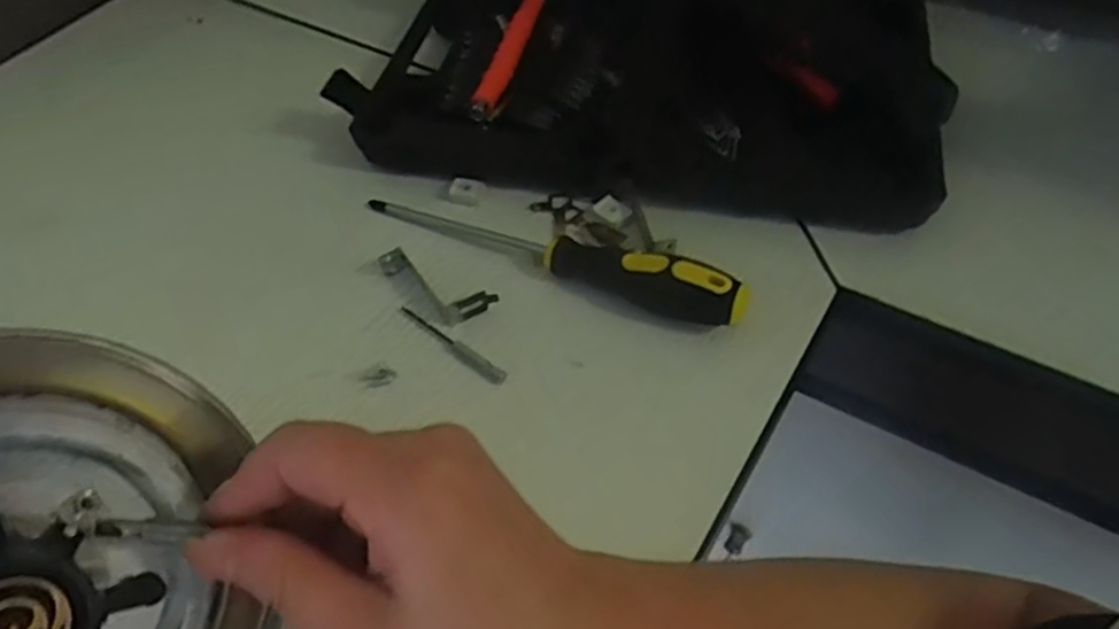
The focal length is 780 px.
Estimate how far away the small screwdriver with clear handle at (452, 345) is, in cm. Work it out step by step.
Edges: (399, 308), (503, 381)
True size: about 6.4 cm
Size in the image = sqrt((503 - 399)^2 + (381 - 308)^2) = 127 px
Distance from the camera = focal length * true size / size in the image = 780 * 6.4 / 127 = 39.3 cm
